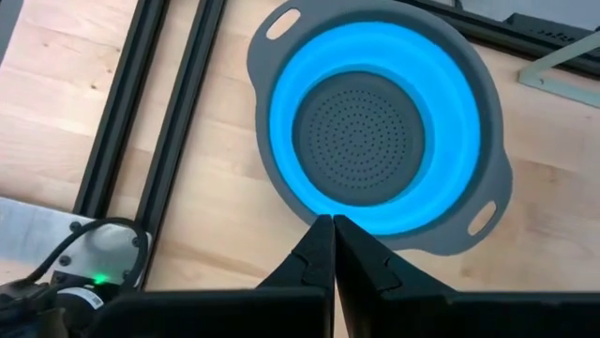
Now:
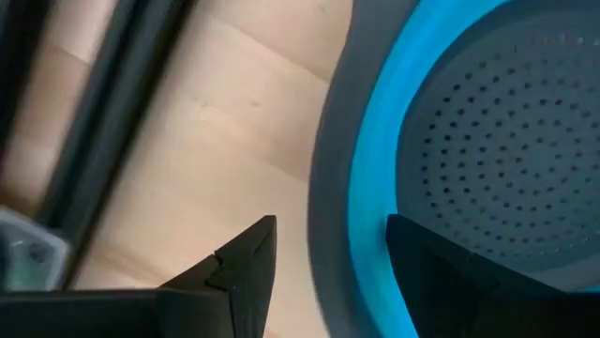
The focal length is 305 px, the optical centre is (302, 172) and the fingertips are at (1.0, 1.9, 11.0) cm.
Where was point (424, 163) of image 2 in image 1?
[311, 148]
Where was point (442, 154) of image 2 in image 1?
[317, 142]
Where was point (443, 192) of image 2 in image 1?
[322, 160]
